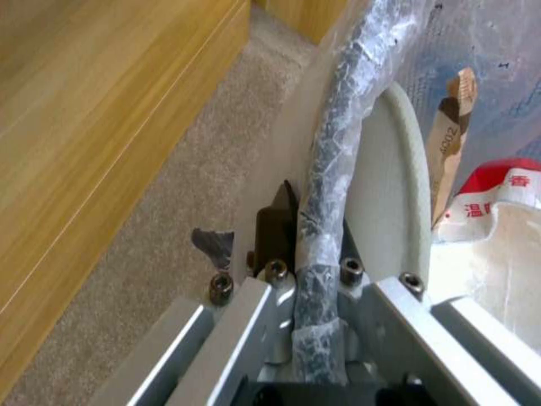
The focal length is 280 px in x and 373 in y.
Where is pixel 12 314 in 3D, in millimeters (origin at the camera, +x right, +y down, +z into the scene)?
(-262, 84, 277)

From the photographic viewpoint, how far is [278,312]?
0.098m

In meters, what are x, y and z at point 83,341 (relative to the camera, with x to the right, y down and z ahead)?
(-0.232, 0.127, 0.339)

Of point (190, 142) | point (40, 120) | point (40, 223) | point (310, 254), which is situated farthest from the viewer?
point (190, 142)

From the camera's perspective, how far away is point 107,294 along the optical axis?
14.20 inches

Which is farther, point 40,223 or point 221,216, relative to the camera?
point 221,216

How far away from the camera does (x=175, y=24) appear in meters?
0.415

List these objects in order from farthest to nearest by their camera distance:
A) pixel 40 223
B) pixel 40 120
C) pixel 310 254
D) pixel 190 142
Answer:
pixel 190 142, pixel 40 120, pixel 40 223, pixel 310 254

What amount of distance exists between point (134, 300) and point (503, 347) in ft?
1.263

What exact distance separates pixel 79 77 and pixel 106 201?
132 millimetres

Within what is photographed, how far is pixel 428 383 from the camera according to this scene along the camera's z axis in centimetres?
6.9

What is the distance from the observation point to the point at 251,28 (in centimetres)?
56.2

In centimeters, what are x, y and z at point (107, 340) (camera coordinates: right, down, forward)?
(-20.4, 12.8, 34.4)

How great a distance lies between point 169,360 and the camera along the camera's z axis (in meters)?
0.073

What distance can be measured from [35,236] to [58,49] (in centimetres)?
20.6

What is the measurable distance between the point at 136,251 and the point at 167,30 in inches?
9.76

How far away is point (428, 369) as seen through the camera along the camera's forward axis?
0.226 ft

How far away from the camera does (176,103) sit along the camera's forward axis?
40.3 centimetres

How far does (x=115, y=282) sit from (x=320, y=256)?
354 millimetres

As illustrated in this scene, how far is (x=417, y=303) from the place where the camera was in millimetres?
81

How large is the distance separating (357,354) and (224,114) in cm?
42.9

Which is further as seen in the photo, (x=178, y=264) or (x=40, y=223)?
(x=178, y=264)

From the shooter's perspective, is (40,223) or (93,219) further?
(93,219)
